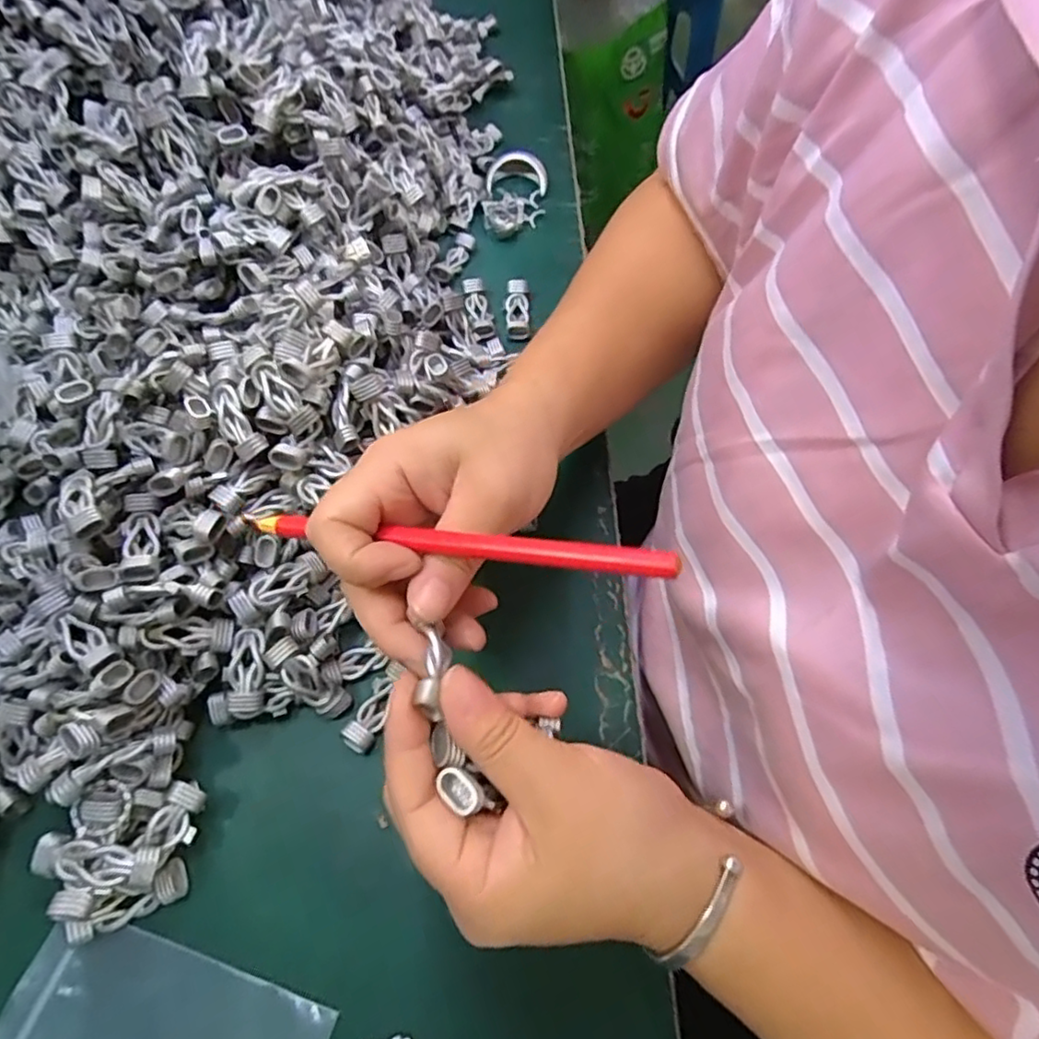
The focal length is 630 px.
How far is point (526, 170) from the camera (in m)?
0.466
